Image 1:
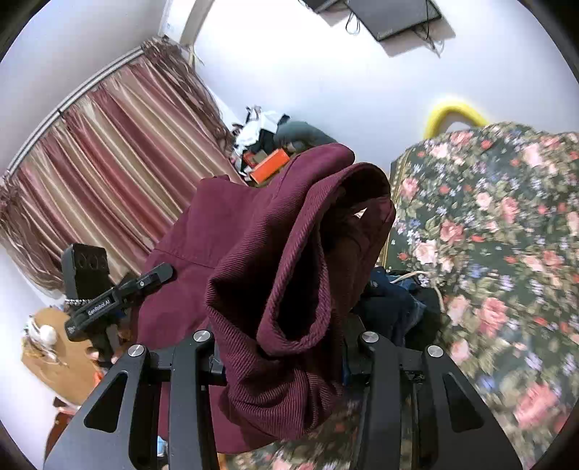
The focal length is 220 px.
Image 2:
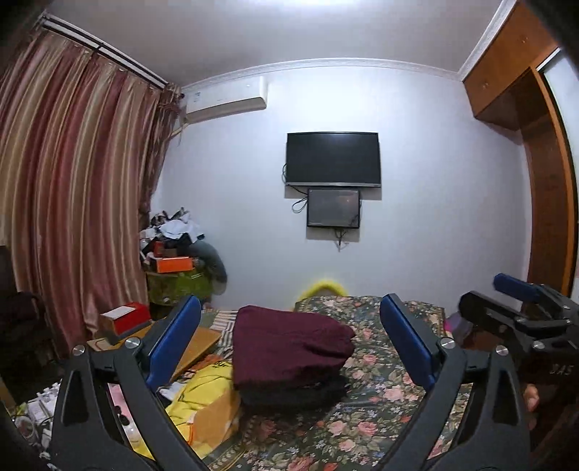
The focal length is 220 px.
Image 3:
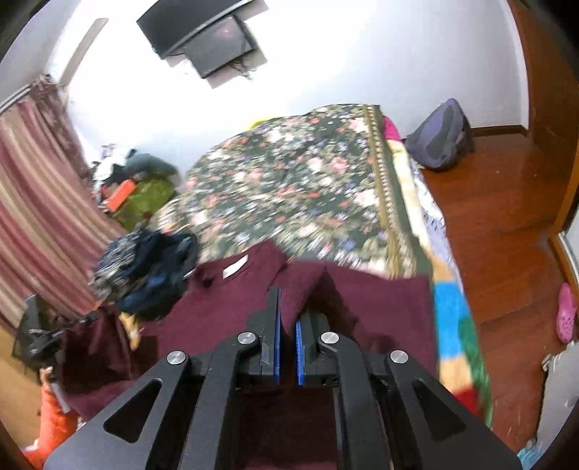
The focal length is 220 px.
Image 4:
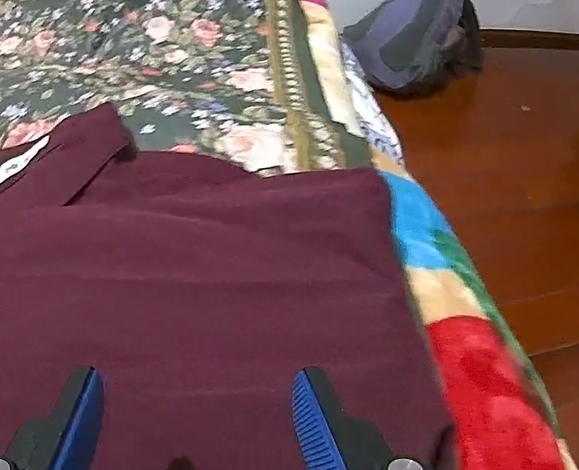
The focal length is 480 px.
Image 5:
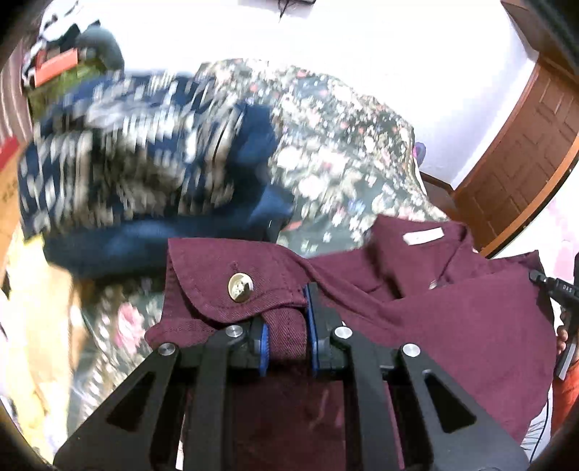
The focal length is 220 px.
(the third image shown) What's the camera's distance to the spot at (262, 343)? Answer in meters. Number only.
0.08
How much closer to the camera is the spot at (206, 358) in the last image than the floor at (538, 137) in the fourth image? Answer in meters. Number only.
1.22
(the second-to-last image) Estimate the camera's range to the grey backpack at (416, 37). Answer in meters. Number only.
1.31
